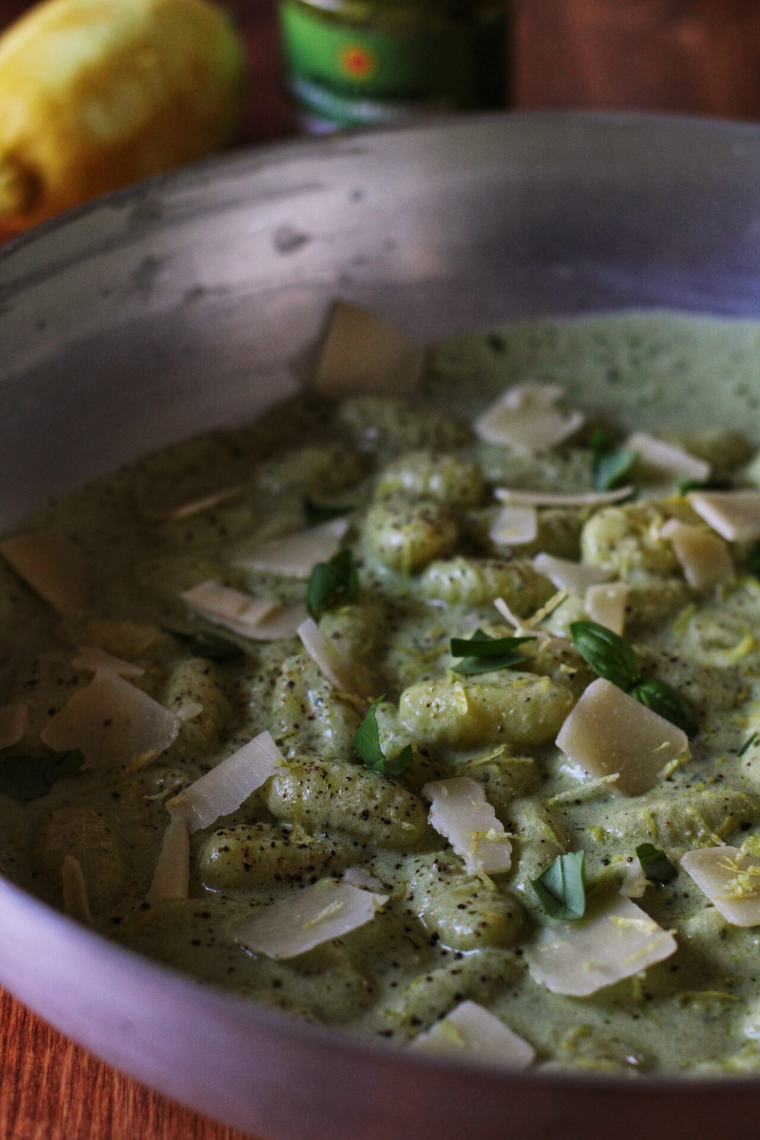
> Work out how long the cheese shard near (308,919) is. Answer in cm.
2.8
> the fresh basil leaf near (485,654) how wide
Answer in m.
0.008
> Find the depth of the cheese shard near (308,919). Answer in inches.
14.7
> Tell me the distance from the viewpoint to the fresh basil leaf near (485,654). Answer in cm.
41.8
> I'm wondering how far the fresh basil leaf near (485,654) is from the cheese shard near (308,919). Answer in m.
0.071
